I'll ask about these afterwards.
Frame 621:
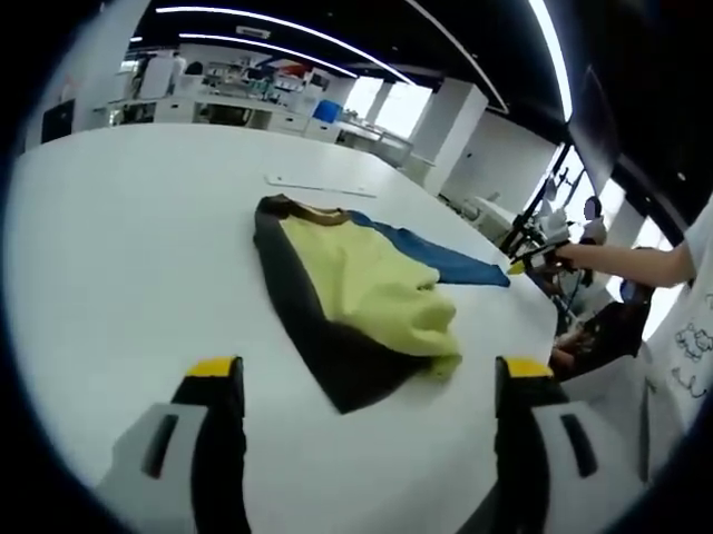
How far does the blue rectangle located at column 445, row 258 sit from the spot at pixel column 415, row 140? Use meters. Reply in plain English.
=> I get 4.54 m.
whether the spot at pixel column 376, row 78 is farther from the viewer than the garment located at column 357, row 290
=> Yep
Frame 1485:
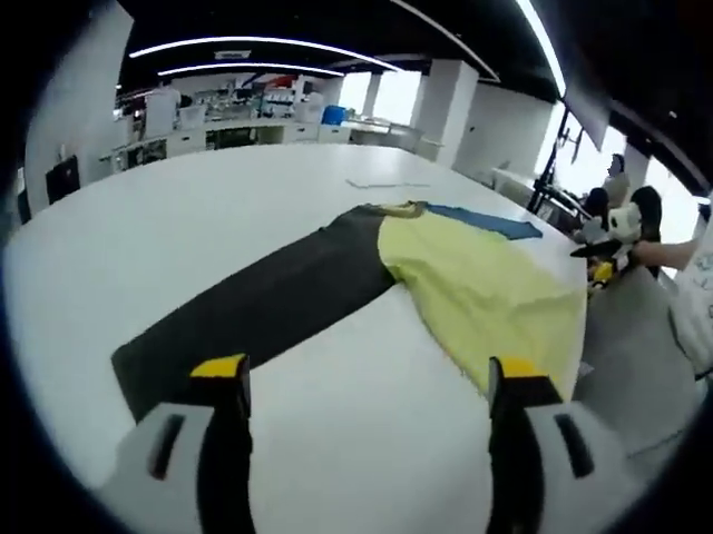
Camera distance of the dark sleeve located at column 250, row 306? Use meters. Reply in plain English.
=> Close to 0.21 m.
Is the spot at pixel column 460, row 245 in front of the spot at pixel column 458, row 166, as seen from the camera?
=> Yep
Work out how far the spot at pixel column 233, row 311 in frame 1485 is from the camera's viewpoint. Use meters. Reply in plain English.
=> Looks like 0.20 m.
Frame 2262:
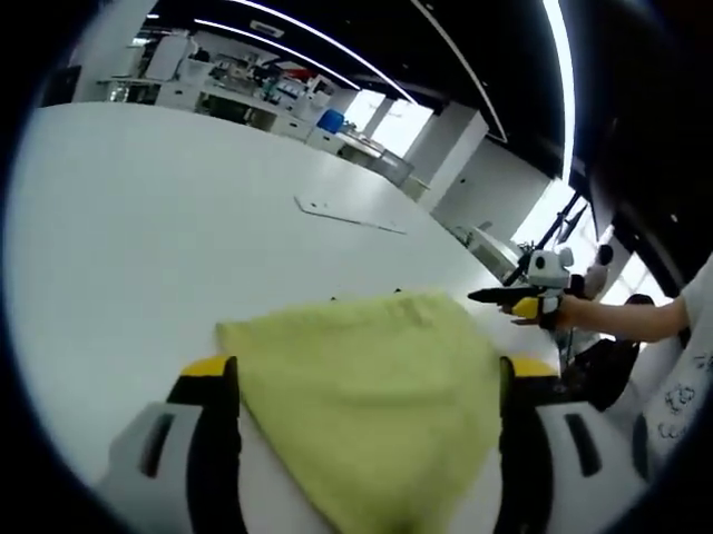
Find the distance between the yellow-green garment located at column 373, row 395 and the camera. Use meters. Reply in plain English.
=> It's roughly 0.16 m from the lens.
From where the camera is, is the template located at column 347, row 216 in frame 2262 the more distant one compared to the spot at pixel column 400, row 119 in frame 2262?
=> Nope
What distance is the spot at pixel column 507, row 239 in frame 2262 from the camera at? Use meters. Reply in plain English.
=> The depth is 4.27 m.
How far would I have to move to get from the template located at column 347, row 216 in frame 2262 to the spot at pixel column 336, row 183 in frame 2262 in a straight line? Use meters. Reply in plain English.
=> approx 0.19 m
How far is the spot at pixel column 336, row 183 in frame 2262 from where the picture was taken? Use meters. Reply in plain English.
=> Close to 0.60 m.
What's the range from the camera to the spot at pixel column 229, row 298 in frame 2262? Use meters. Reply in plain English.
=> Its depth is about 0.17 m.
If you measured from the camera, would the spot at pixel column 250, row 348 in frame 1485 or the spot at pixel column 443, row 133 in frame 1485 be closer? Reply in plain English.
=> The spot at pixel column 250, row 348 in frame 1485 is closest.
